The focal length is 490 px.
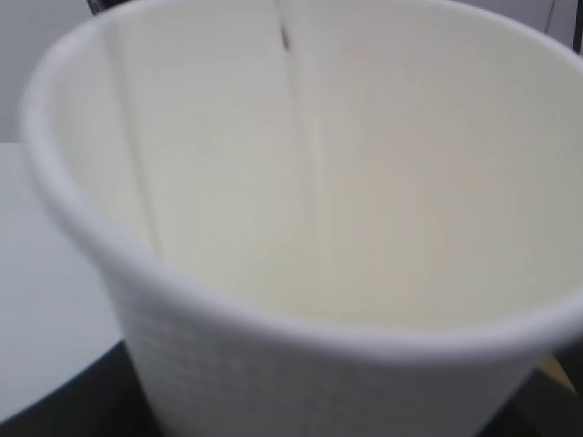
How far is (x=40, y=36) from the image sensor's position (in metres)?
0.558

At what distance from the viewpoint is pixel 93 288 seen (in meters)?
0.421

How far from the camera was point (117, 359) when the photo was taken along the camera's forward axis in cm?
7.6

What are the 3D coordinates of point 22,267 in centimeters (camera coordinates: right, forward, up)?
(-23.5, 44.1, -4.3)

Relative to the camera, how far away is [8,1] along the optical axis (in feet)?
1.753

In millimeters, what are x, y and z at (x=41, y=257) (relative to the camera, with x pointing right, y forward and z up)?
(-224, 452, -35)

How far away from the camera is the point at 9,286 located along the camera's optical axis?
1.382 feet

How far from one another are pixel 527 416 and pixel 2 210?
1.799ft

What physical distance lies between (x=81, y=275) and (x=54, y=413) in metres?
0.399

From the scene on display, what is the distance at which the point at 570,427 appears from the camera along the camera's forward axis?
63 mm

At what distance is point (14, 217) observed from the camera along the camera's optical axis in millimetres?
499

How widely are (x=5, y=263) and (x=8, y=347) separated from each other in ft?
0.331

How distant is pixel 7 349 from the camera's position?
1.213 ft

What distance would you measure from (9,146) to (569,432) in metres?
0.677

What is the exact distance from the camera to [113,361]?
7.5 centimetres

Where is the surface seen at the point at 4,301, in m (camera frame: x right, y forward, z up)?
(-0.231, 0.407, -0.067)
